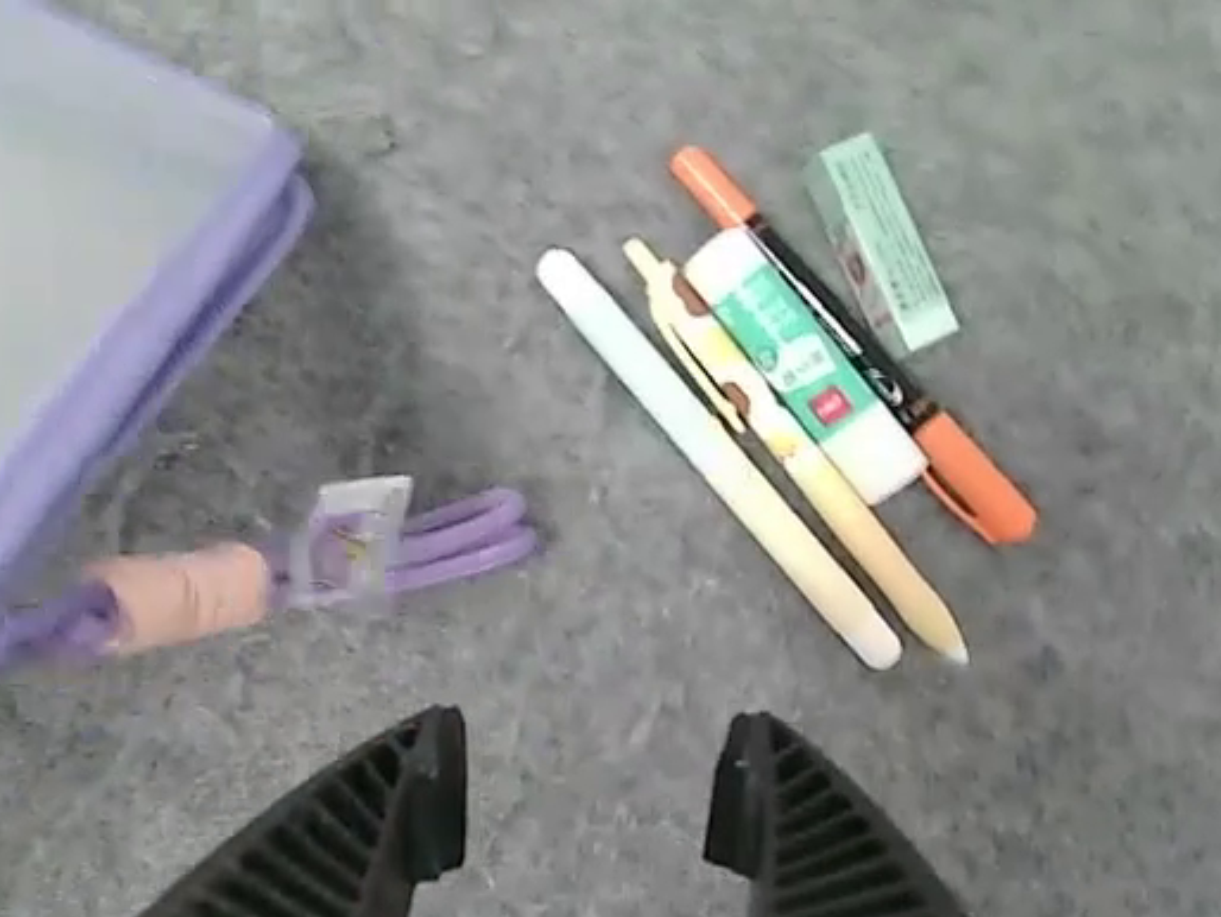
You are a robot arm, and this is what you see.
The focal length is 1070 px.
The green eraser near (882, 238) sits 0.288 m from the camera.
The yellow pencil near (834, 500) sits 0.286 m from the camera.
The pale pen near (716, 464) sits 0.287 m from the camera.
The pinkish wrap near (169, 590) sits 0.241 m from the camera.
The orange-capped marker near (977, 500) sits 0.286 m from the camera.
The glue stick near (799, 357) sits 0.282 m from the camera.
